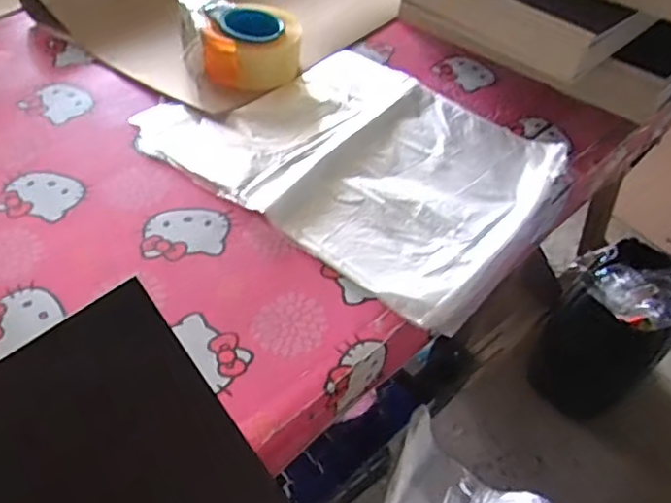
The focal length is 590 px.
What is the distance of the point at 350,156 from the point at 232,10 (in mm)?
259

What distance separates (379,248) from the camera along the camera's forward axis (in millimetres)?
585

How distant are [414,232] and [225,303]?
0.20 meters

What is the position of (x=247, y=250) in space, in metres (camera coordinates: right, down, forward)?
(-0.086, -0.001, 0.563)

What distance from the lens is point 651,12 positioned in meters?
0.73

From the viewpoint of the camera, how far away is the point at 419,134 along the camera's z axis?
71.5cm

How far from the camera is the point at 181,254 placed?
55.0 cm

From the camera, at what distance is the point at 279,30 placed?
751 mm

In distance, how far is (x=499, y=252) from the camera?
0.58 metres

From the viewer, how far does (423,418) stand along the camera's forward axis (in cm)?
51.0

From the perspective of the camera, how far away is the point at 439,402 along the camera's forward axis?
3.829ft

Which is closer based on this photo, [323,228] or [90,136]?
[323,228]

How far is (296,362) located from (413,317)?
114 mm

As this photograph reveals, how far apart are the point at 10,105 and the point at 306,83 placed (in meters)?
0.36

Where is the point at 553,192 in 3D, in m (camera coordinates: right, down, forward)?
(0.233, -0.062, 0.662)

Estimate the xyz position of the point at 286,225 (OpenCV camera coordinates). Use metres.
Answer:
(-0.049, -0.024, 0.581)

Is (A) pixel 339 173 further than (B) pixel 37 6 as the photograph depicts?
No

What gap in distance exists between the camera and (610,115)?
795 millimetres

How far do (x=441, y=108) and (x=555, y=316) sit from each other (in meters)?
0.75

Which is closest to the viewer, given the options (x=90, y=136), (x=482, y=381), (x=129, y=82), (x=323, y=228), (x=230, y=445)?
(x=230, y=445)

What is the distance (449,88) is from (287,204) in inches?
12.90

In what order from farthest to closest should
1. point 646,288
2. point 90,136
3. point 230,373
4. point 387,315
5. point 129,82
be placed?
point 646,288
point 129,82
point 90,136
point 387,315
point 230,373

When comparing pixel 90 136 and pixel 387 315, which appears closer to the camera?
pixel 387 315
